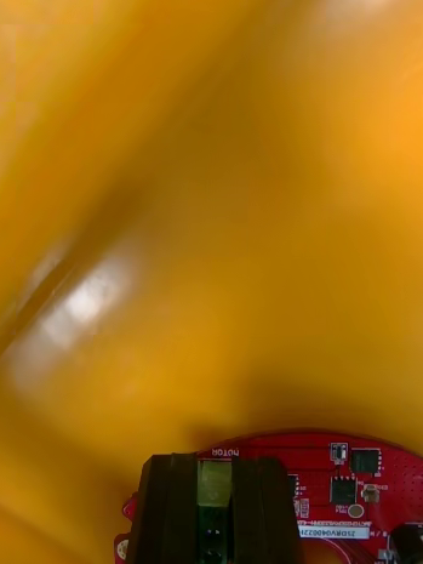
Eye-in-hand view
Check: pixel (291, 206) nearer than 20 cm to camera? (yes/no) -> yes
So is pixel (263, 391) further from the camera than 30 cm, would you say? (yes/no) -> no
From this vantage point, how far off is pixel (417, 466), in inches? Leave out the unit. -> 4.8
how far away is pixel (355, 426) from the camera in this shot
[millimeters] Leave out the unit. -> 122
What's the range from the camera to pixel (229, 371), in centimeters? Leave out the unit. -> 12.2
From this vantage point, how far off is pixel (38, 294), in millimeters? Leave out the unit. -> 121
